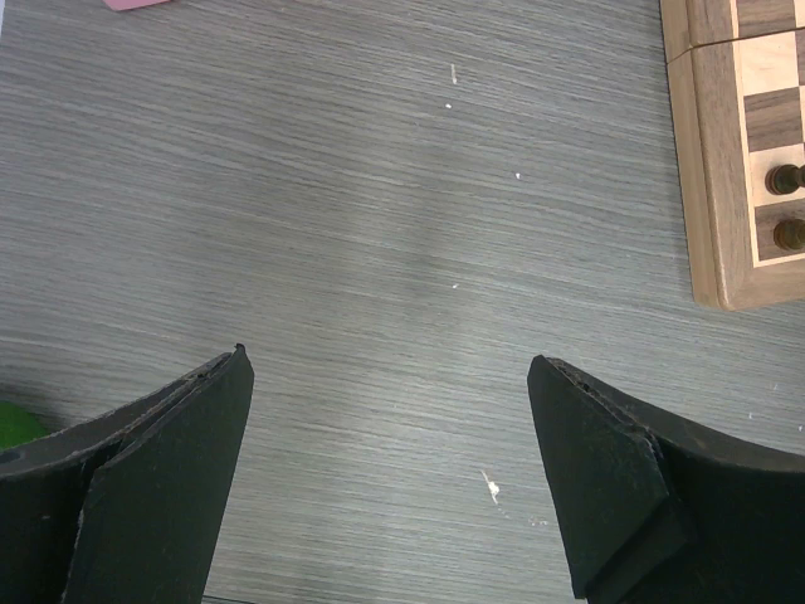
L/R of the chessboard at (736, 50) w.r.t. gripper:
right
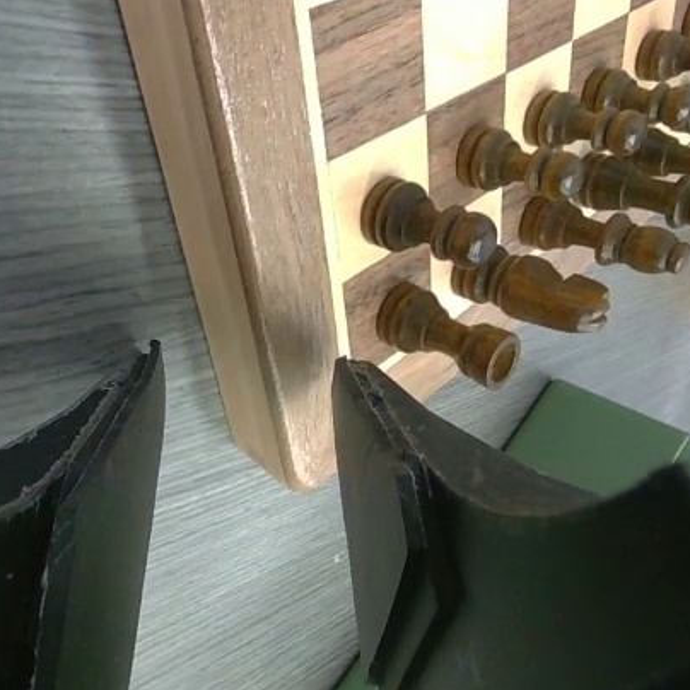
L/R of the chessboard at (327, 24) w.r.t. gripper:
right
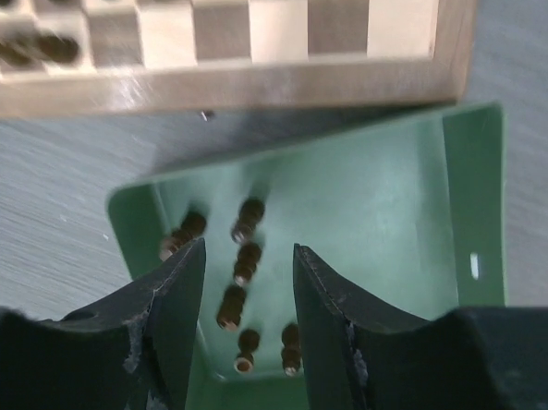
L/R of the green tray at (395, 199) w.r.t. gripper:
right
